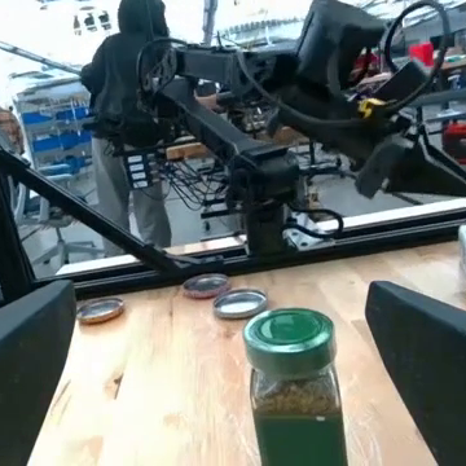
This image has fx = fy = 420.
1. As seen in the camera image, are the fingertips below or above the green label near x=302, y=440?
Above
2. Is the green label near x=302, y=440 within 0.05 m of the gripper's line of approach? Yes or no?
No
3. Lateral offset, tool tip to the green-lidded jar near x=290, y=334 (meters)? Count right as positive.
0.041
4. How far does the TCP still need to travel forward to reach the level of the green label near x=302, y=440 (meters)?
0.056
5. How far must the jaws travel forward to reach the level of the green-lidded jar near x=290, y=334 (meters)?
0.076
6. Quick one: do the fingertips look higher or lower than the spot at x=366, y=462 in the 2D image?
Higher
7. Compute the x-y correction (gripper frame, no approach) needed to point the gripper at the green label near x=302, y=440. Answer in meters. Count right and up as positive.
0.046, -0.108
